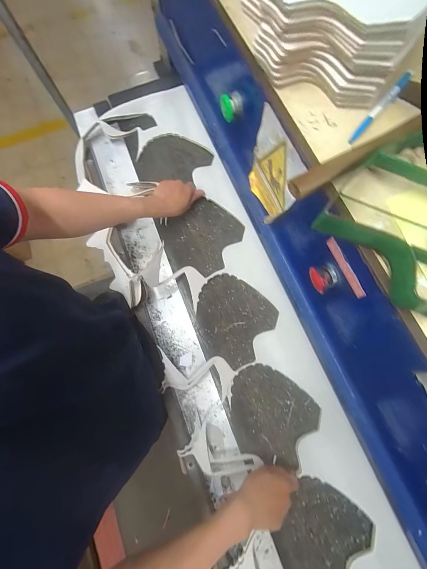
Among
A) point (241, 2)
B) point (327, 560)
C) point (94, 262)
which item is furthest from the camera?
point (94, 262)

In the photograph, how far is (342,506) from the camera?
47.8 cm

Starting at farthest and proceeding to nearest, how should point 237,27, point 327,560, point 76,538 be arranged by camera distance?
1. point 327,560
2. point 237,27
3. point 76,538

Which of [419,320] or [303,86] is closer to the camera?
[419,320]

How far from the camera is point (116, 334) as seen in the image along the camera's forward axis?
375 millimetres

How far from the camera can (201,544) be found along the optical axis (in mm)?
352

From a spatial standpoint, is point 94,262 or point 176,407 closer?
point 176,407

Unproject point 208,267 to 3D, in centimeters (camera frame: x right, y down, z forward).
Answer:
(-1.3, -4.1, 60.5)

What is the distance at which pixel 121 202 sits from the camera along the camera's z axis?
19.10 inches

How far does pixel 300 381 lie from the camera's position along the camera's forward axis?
54.0cm

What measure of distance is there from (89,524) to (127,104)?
911 mm

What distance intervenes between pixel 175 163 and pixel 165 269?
11.66 inches

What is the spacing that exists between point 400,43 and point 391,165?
0.398ft

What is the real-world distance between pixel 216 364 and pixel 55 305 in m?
0.372

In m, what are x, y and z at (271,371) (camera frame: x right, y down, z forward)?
(0.127, 0.190, 0.537)

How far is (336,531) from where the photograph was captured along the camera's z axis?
0.467 meters

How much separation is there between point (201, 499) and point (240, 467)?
0.111m

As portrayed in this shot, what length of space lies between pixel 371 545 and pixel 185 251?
2.268 ft

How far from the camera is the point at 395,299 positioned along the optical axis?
0.808ft

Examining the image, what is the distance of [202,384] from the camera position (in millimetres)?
568

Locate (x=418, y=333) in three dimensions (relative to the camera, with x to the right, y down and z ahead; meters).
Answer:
(0.209, 0.050, 0.252)

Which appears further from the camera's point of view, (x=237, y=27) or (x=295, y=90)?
(x=237, y=27)

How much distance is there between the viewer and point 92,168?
68.6cm
